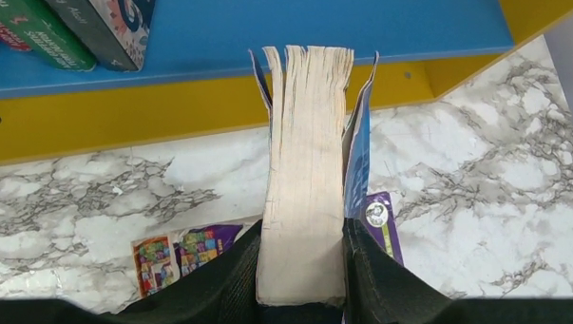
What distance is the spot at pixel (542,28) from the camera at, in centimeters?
approx. 36.3 cm
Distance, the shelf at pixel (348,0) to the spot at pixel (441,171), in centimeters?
approx. 25.8 cm
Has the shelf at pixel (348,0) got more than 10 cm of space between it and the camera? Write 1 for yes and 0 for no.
1
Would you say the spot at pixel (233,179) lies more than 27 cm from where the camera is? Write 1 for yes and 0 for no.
1
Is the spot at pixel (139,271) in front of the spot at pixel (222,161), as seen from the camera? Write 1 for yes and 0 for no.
1
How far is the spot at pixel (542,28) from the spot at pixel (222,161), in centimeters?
approx. 33.1 cm
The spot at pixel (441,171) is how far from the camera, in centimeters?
approx. 50.1 cm
